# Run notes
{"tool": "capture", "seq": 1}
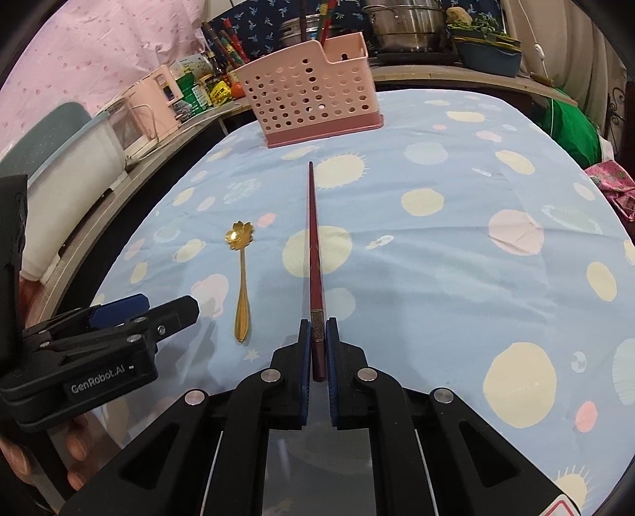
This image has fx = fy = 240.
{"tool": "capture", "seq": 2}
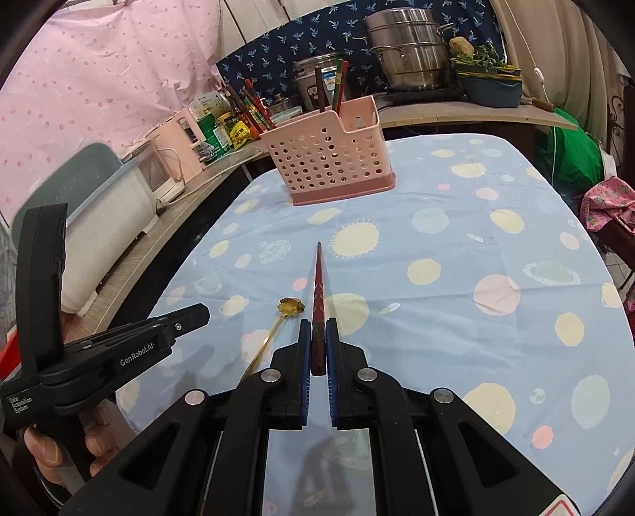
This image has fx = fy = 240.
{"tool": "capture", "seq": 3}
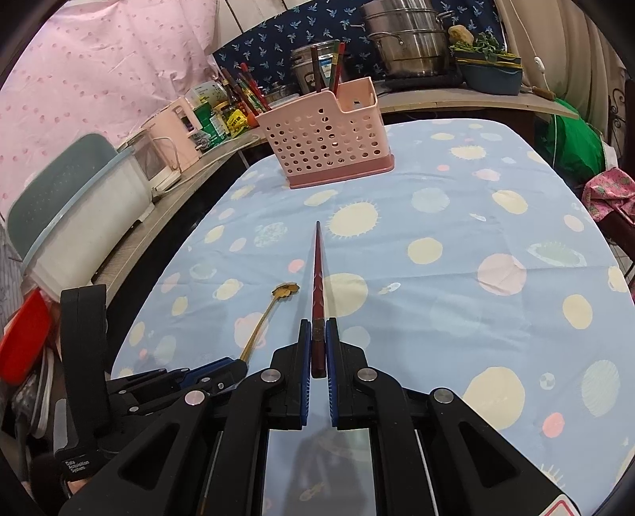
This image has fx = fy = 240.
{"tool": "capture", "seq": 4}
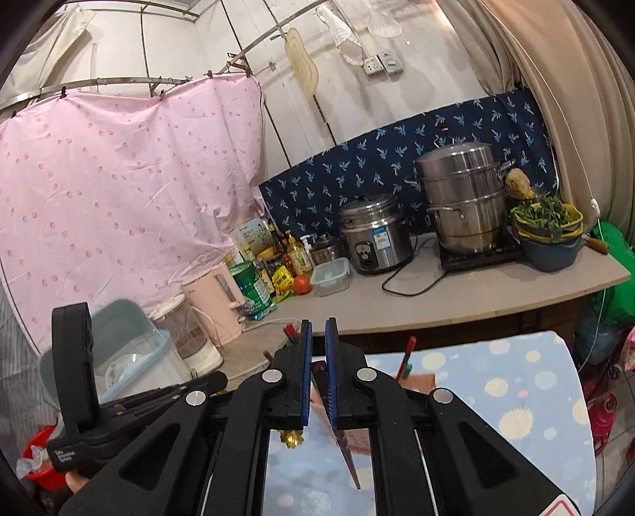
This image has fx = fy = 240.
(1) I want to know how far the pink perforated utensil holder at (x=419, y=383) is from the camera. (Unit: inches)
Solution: 11.4 inches
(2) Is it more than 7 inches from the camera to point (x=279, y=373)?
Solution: No
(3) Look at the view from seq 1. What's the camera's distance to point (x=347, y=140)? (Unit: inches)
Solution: 11.3 inches
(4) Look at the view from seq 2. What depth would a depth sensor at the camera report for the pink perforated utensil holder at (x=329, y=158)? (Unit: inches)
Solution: 13.8 inches
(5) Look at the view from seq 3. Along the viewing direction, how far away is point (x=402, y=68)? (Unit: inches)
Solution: 23.1 inches
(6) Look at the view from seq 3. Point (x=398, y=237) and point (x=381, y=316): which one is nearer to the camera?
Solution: Point (x=381, y=316)
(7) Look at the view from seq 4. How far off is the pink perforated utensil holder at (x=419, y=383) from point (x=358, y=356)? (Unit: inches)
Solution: 10.3 inches
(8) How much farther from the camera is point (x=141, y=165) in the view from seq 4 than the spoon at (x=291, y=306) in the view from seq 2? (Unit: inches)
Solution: 17.2 inches
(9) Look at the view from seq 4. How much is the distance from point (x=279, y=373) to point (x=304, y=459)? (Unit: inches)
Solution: 16.5 inches
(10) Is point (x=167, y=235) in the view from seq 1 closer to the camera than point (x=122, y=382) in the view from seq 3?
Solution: No
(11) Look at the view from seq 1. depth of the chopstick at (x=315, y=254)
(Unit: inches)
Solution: 6.5 inches
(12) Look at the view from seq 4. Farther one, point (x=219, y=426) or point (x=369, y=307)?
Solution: Point (x=369, y=307)
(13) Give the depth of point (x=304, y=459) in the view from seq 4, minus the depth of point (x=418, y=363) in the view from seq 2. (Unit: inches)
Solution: 7.0 inches
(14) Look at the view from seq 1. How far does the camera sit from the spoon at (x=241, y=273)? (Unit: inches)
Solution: 7.5 inches
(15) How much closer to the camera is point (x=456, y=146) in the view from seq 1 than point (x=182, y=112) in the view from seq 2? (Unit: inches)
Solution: 15.5 inches
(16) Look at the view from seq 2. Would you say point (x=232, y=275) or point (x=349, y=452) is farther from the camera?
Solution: Point (x=232, y=275)
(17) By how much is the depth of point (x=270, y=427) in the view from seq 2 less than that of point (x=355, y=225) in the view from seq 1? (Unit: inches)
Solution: 4.7 inches
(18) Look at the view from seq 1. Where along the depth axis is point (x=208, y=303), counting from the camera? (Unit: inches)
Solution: 7.1 inches
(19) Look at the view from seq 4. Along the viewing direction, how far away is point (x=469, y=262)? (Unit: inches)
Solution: 25.4 inches
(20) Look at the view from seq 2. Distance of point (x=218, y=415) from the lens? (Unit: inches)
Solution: 2.5 inches
